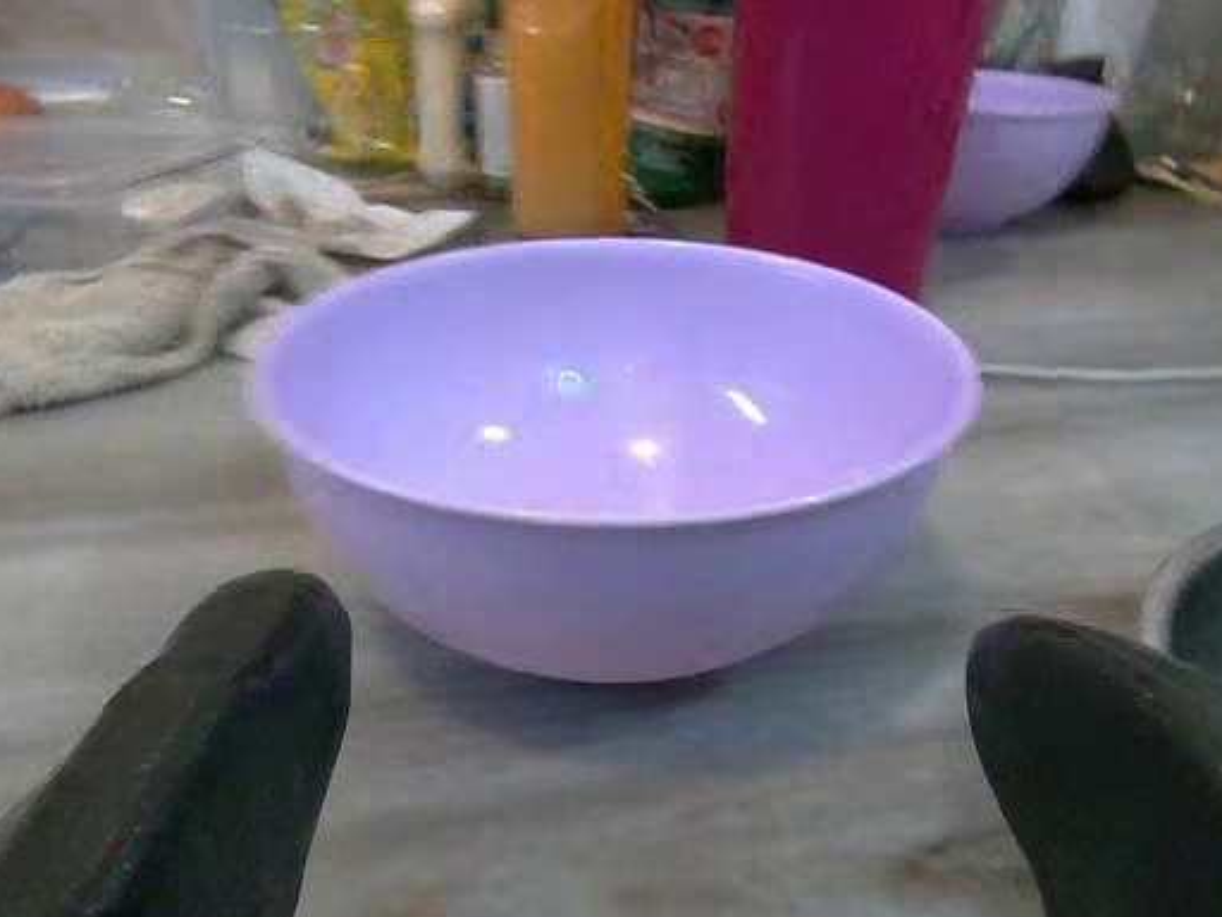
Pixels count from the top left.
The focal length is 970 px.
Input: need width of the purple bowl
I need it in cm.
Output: 10.5 cm
